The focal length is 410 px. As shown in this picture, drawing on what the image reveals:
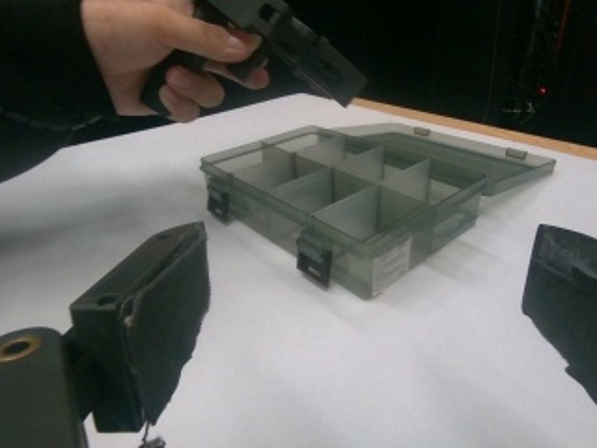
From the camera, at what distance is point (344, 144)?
0.382 metres

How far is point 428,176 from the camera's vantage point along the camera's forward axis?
31.6cm

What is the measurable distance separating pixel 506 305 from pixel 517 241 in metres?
0.074

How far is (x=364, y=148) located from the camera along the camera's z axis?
379 millimetres

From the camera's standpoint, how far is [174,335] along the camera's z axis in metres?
0.079

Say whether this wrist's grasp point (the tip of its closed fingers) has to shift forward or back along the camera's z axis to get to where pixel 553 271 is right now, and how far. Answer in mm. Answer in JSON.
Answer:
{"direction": "back", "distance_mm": 32}

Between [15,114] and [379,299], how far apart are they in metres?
0.262

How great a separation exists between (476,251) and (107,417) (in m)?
0.256

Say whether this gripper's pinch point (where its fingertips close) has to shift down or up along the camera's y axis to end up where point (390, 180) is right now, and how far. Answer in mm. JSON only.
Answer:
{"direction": "up", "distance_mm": 38}

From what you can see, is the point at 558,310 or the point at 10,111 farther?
the point at 10,111

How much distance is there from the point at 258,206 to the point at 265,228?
0.059 feet

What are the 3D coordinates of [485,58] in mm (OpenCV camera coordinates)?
(614, -541, 1280)

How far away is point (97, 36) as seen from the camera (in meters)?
0.265

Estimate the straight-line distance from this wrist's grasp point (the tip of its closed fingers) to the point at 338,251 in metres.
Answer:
0.127

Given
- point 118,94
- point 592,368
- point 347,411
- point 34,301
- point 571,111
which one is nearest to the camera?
point 592,368

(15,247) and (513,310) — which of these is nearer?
(513,310)

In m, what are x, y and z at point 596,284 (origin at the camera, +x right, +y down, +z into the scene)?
(0.054, 0.011, 0.069)

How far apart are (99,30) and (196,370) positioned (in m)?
0.217

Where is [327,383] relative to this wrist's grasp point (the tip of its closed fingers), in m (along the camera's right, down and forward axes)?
(-0.003, 0.069, 0.080)

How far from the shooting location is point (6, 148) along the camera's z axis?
291mm

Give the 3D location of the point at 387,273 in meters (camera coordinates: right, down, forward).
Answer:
(0.054, 0.030, 0.241)

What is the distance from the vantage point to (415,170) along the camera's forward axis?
0.302 meters

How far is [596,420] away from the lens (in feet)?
0.526

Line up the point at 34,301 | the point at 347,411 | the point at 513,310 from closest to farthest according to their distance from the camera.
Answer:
1. the point at 347,411
2. the point at 513,310
3. the point at 34,301

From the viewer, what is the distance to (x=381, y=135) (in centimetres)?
48.4

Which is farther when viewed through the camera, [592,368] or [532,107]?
[532,107]
